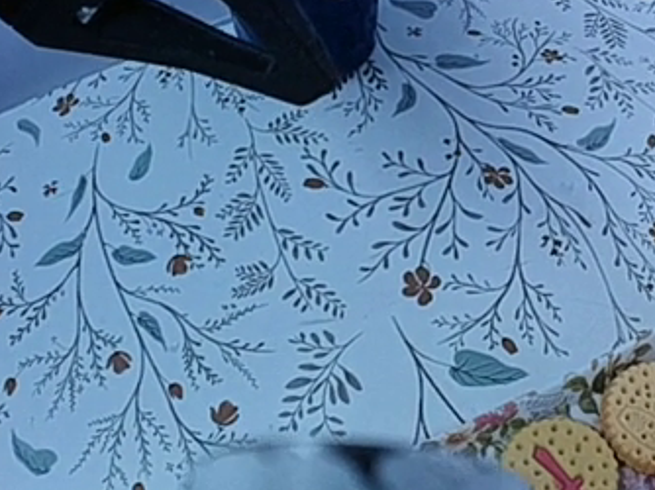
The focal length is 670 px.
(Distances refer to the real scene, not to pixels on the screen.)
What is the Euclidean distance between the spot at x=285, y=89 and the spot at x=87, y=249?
20.1cm.
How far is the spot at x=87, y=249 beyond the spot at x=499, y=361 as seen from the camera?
5.2cm.
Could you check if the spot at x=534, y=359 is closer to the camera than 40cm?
Yes.
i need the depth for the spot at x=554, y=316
28.7cm.
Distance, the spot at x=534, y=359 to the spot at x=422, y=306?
5.5cm.
